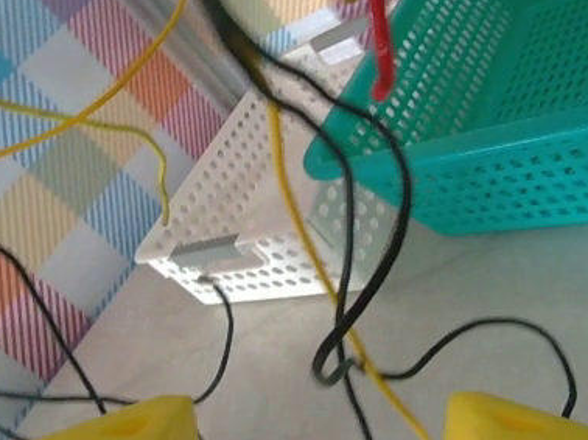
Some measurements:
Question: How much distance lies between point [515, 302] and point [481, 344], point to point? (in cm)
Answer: 3.1 cm.

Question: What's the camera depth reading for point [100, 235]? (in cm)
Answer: 78.0 cm.

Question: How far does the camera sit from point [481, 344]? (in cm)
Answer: 33.8 cm.

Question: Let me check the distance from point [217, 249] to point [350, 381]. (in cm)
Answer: 13.1 cm.

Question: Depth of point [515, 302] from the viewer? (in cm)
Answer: 34.2 cm.

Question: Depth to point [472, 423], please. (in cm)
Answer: 7.9 cm.

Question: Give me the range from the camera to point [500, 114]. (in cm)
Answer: 46.9 cm.

